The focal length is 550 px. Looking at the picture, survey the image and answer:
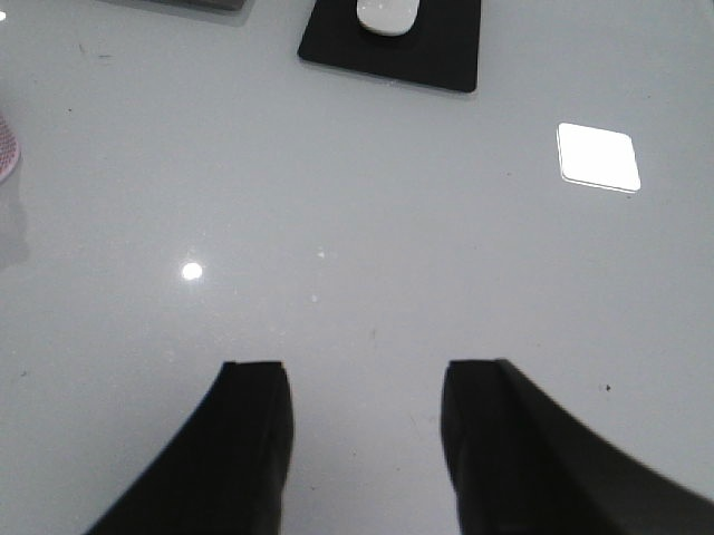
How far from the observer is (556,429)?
8.0 centimetres

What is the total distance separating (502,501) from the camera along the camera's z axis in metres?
0.080

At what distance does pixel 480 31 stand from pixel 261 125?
25.5 cm

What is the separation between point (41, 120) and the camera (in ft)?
1.370

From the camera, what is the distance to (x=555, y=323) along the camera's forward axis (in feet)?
1.207

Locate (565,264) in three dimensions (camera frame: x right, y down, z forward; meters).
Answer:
(0.152, 0.007, 0.397)

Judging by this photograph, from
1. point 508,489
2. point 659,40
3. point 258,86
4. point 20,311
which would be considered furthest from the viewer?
point 659,40

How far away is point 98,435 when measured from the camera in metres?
0.296

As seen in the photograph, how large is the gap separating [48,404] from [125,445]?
0.050 m

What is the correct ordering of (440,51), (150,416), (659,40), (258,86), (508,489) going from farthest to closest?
(659,40) → (440,51) → (258,86) → (150,416) → (508,489)

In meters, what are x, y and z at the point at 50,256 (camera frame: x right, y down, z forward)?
(-0.193, 0.001, 0.353)

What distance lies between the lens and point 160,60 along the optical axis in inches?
18.56

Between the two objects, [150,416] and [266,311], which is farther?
[266,311]

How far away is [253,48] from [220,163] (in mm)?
142

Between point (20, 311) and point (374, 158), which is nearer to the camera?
point (20, 311)

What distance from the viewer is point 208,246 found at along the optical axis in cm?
37.1

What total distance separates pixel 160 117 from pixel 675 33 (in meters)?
0.534

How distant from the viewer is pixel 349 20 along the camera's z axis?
531mm

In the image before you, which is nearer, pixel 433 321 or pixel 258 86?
pixel 433 321

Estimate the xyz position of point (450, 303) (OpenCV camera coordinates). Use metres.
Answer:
(0.065, 0.033, 0.368)

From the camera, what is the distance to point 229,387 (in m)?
0.098

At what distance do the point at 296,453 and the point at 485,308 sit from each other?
0.156m

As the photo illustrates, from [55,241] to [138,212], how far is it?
0.178 feet
